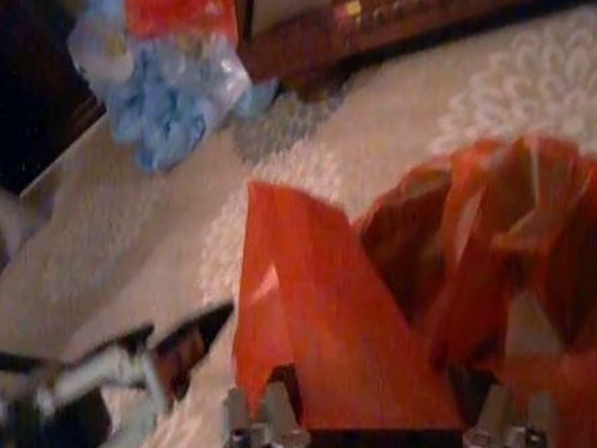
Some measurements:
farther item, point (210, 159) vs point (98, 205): Point (98, 205).
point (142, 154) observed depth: 1.276 m.
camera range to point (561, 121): 0.614 m.
